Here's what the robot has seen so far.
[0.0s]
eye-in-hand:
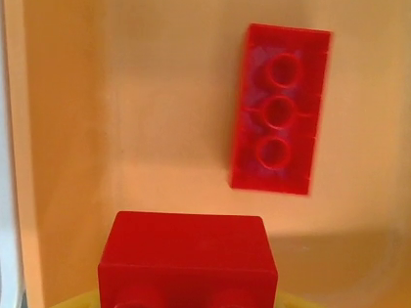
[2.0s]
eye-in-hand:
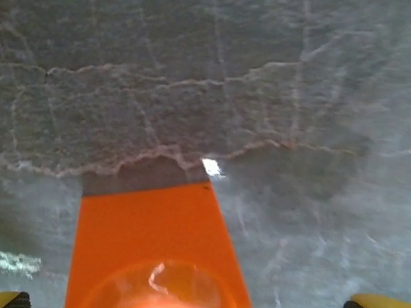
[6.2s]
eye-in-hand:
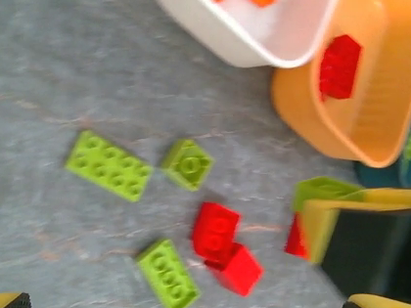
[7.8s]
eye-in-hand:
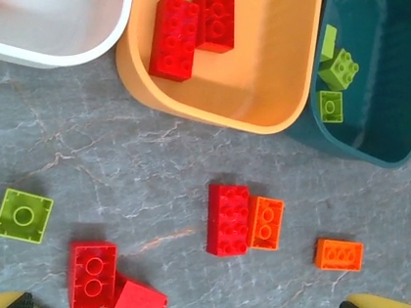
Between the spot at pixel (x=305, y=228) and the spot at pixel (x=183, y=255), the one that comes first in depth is the spot at pixel (x=183, y=255).
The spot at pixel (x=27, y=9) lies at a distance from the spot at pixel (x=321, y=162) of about 324 millimetres.
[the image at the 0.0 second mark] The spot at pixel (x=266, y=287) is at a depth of 66 millimetres.
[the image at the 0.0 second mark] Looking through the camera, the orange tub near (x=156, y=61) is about 168 millimetres away.
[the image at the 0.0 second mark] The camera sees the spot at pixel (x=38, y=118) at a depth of 115 millimetres.
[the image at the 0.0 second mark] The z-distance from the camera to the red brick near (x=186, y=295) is 66 millimetres.
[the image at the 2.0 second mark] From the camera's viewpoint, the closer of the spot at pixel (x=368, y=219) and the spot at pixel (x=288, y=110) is the spot at pixel (x=288, y=110).
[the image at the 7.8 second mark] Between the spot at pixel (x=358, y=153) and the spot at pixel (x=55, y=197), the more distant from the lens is the spot at pixel (x=358, y=153).
